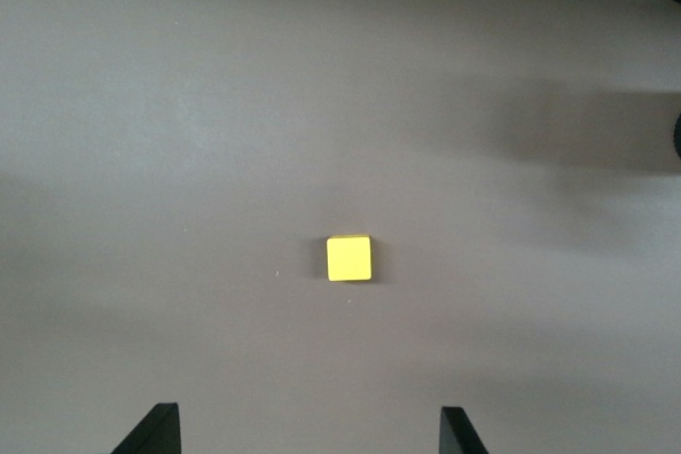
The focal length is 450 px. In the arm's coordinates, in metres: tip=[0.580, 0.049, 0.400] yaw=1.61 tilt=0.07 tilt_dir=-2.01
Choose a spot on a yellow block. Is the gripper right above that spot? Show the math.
Yellow block: at (349, 251)
Where the gripper would land: (349, 281)
Offset right in the picture ≈ 0.000 m
Offset up in the picture ≈ 0.034 m
Picture right, in the arm's axes = (cos(yaw), sin(yaw)) = (cos(1.61), sin(1.61)) = (-0.039, 0.999)
Picture up, in the arm's axes = (-sin(yaw), cos(yaw)) = (-0.999, -0.039)
Move = offset right × picture right + offset up × picture up = 0.000 × (-0.039, 0.999) + 0.034 × (-0.999, -0.039) = (-0.034, -0.001) m
Goal = tip + move = (0.580, 0.049) + (-0.034, -0.001) = (0.546, 0.048) m
Length of the move = √((-0.034)² + (-0.001)²) = 0.034 m
Lined up (within 0.02 m)? 0.034 ≥ 0.02, so no
